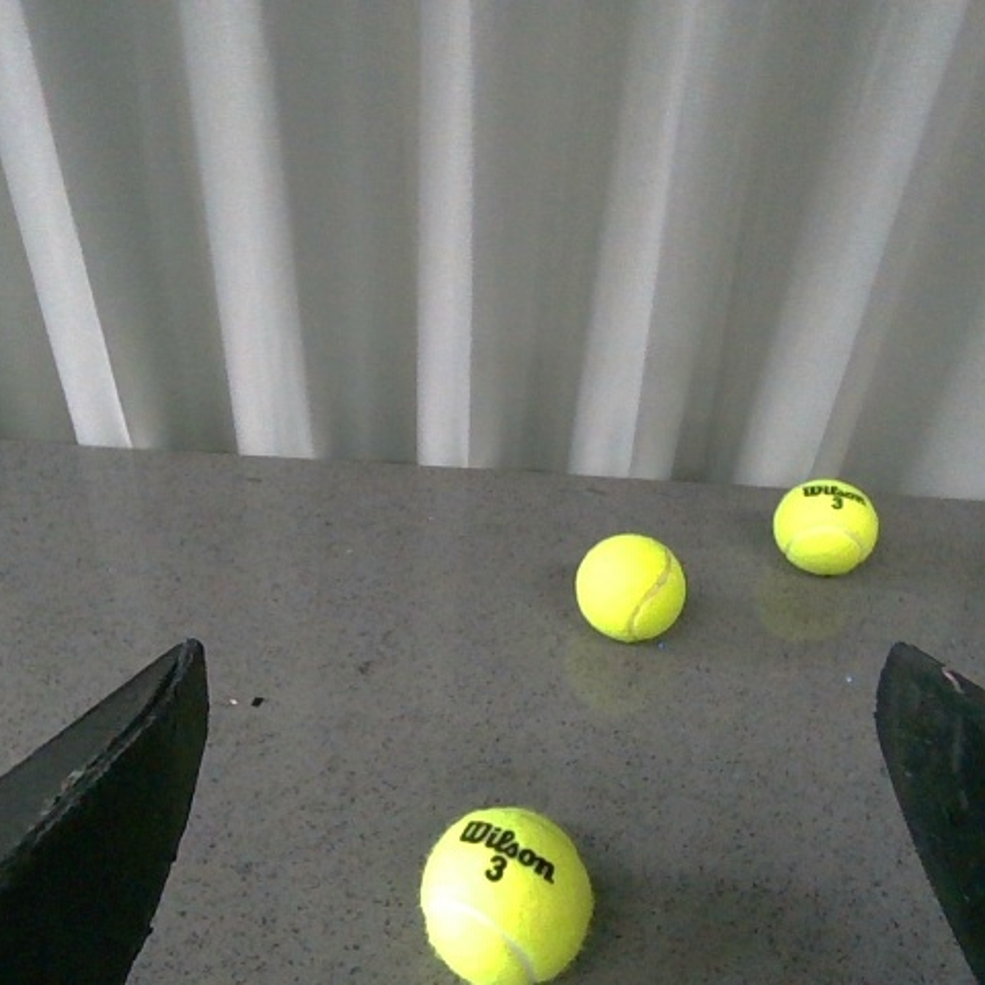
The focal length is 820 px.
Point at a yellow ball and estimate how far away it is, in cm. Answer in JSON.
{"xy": [505, 893], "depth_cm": 30.3}
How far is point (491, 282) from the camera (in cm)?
60.8
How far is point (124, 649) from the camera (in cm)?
48.7
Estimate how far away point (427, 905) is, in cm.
32.0
